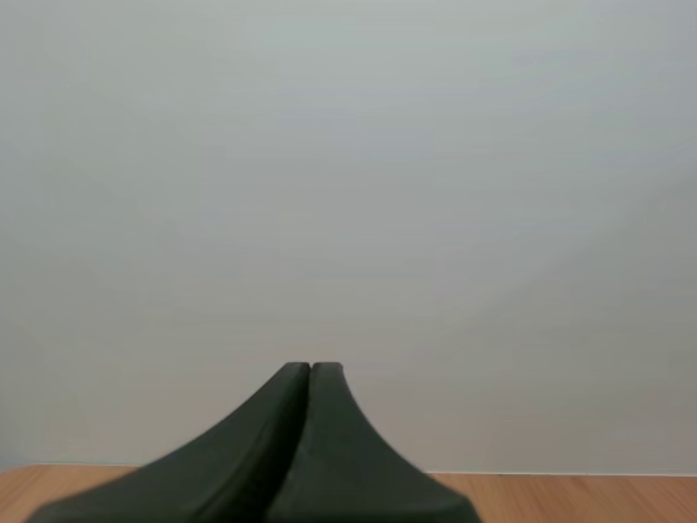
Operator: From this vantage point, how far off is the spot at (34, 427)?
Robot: 0.447m
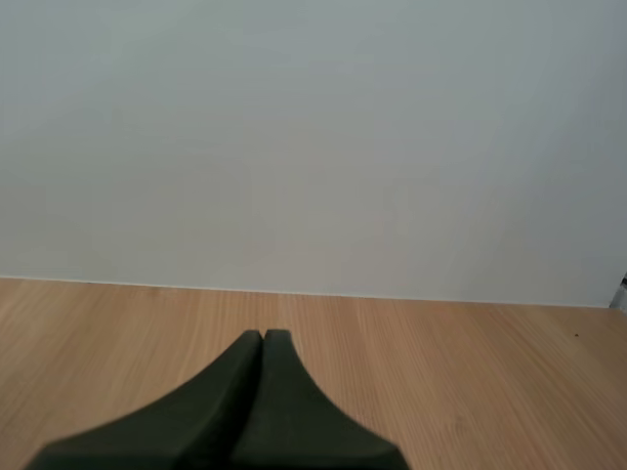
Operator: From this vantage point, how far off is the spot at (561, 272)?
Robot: 0.457m
